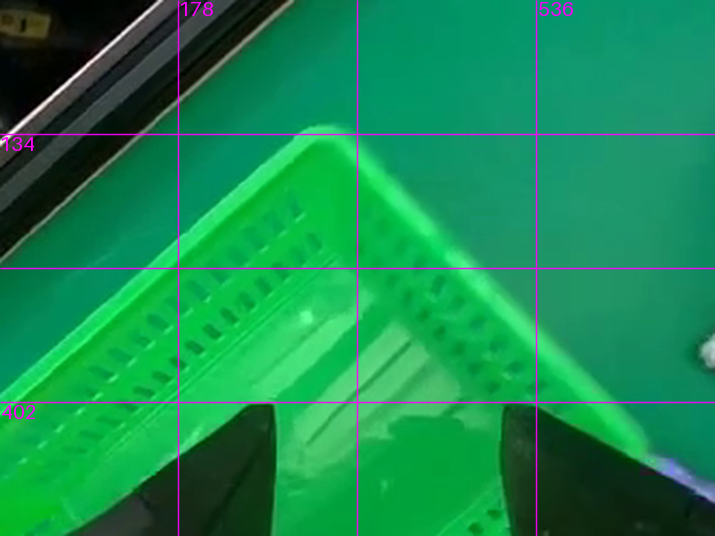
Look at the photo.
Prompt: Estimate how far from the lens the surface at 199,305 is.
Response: about 18.9 cm

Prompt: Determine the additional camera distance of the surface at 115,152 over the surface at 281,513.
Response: about 3.7 cm

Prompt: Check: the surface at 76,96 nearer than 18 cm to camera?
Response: nope

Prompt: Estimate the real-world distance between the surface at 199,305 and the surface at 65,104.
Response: about 9.8 cm

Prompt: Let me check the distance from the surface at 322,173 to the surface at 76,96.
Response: about 10.5 cm

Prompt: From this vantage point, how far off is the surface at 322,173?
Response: about 18.6 cm

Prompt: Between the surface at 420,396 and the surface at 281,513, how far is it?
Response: about 5.5 cm

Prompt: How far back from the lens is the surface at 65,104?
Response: about 23.4 cm

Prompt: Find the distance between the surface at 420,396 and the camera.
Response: about 21.3 cm

